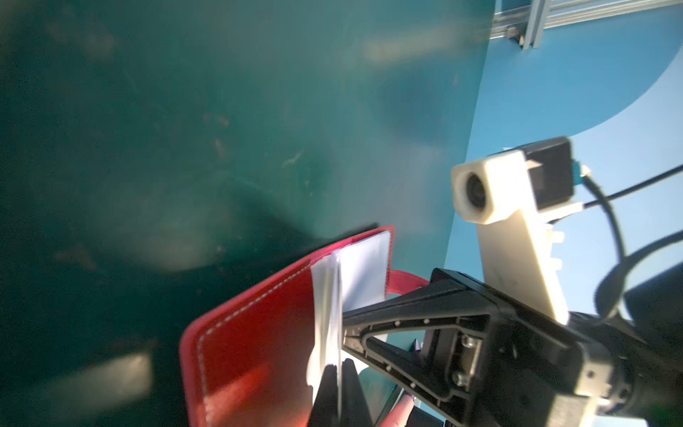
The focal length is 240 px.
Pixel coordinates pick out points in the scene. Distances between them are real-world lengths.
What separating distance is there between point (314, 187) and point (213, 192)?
4.4cm

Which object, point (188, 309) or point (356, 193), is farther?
point (356, 193)

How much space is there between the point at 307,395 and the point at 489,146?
1.984 ft

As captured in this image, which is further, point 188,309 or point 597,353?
point 597,353

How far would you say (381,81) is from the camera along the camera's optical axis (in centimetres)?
13.5

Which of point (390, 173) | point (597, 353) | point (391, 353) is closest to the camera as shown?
point (597, 353)

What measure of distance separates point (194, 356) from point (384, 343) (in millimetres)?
102

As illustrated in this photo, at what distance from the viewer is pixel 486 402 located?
121 mm

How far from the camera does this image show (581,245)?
481 mm

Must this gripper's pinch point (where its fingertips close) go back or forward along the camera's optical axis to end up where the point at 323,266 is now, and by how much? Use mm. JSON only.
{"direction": "forward", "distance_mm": 20}

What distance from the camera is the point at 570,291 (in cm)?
49.3

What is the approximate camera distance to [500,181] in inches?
4.20

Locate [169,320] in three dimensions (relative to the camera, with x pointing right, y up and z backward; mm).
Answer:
(-45, -24, -63)

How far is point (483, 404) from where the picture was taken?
0.120 m

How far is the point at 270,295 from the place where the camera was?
8.8cm

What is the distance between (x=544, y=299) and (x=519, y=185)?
0.169 feet

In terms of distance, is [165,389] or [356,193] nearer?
[165,389]

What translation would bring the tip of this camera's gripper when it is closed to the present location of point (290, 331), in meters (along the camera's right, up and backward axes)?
(-0.020, 0.008, -0.005)

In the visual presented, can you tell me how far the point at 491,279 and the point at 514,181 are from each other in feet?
0.201

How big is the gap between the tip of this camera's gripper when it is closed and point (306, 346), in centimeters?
2.3

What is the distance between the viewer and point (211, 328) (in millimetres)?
70

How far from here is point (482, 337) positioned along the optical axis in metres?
0.116

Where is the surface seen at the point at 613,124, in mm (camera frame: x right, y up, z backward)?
(524, 178, -454)

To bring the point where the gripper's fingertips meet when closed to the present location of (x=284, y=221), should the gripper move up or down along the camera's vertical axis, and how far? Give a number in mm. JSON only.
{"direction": "up", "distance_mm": 51}

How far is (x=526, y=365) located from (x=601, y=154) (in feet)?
1.911

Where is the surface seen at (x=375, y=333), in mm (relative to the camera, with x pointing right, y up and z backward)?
(21, -57, -133)

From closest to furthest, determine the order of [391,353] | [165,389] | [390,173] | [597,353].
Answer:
[165,389] → [597,353] → [391,353] → [390,173]
